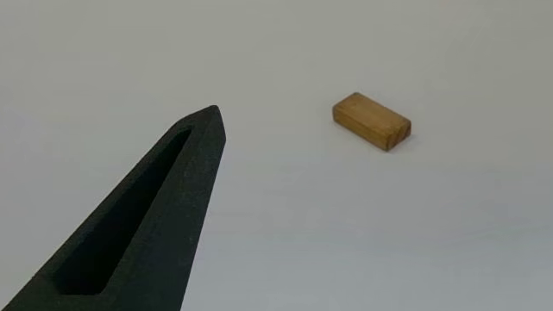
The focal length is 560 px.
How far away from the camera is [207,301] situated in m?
0.330

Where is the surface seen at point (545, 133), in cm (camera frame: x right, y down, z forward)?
(20.6, -1.6, 39.8)

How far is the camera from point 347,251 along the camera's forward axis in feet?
1.123

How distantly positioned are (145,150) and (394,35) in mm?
260

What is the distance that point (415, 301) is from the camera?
12.10 inches

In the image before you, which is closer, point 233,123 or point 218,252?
point 218,252

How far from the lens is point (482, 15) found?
0.552 metres

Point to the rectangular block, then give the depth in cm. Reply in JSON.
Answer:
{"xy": [371, 121], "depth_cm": 41.1}

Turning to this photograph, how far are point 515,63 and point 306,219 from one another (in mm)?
258

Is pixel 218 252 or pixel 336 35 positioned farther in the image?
pixel 336 35

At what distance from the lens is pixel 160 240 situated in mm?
95

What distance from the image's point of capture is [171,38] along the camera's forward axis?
1.916 ft

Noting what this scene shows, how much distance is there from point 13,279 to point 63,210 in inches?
2.22

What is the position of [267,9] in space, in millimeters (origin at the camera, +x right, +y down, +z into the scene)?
(-7, -157, 611)

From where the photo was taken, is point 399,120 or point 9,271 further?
point 399,120

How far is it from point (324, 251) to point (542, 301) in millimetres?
131

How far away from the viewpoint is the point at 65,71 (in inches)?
21.83

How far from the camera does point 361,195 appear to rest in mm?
377
